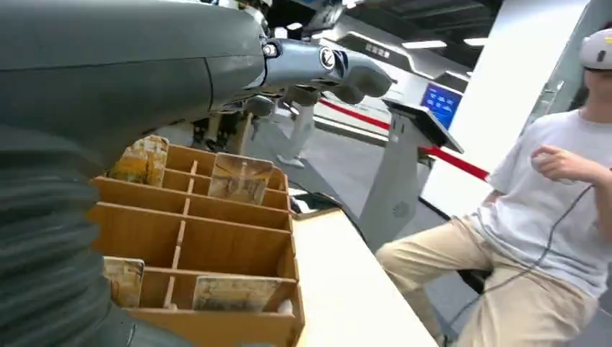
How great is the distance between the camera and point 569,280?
0.531m

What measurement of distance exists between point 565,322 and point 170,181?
667 mm

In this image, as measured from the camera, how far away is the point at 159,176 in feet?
0.806

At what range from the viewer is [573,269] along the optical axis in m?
0.536

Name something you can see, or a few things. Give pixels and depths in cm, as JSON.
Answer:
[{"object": "card", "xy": [239, 176], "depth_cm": 26.2}]

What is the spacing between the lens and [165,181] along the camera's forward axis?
0.252 metres

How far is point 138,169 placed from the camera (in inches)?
9.49

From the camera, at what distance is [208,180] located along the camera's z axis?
0.261 meters

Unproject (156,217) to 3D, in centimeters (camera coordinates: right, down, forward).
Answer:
(-11.1, 3.0, 22.1)

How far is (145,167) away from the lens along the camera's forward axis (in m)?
0.242

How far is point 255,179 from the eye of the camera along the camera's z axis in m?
0.266

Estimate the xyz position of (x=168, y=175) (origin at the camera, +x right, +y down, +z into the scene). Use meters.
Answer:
(-0.117, 0.000, 0.252)
